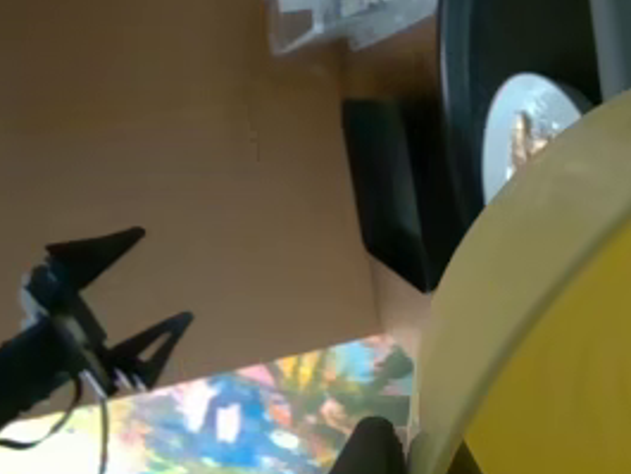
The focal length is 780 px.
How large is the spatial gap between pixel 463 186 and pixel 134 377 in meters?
0.32

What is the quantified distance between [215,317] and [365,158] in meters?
0.34

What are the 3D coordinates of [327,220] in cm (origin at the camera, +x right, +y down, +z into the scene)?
(2.0, -2.5, 111.5)

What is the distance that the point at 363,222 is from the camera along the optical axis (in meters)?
0.93

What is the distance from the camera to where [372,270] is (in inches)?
44.39

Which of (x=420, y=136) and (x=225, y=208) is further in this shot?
(x=225, y=208)

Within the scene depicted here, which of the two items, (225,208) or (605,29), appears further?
(225,208)

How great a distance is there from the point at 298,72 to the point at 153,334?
1.591ft

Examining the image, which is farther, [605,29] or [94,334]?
[94,334]

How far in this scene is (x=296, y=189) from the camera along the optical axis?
1.10 meters

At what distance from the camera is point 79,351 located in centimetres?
65.1

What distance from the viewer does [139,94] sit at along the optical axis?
3.402 ft

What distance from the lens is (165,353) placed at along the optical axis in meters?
0.71

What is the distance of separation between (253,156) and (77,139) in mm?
227

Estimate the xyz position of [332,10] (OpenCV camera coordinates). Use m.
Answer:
(0.020, -0.264, 0.886)

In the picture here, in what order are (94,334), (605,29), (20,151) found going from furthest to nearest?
(20,151)
(94,334)
(605,29)

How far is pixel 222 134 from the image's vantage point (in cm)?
106.7

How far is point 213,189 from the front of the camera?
3.532 feet

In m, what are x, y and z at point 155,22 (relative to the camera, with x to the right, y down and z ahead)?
(-0.207, -0.283, 1.025)

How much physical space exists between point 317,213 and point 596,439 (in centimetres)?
98.0

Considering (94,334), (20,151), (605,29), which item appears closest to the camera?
(605,29)

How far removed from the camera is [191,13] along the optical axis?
103.1cm

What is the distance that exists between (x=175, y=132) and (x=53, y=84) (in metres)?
0.16
